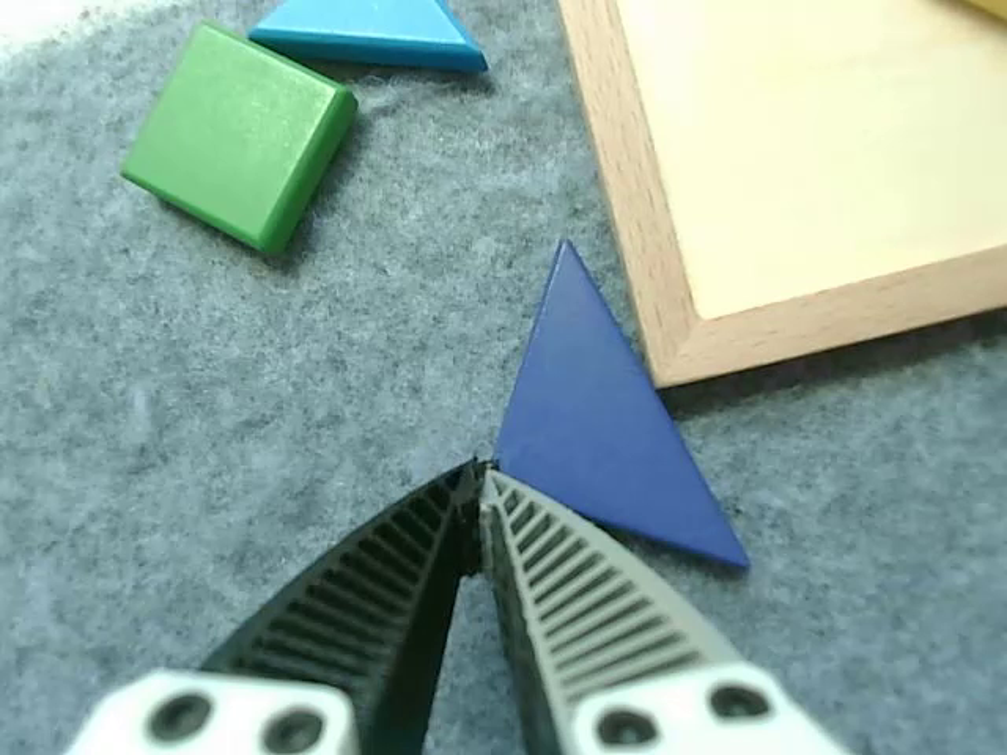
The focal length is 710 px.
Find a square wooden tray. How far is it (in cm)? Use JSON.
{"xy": [803, 153], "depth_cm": 12.8}
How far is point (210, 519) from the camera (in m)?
0.143
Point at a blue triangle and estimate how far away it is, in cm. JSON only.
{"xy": [589, 433], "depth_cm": 12.5}
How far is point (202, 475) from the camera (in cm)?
14.4
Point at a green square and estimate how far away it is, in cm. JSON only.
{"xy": [243, 132], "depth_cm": 13.6}
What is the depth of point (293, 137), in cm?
13.4
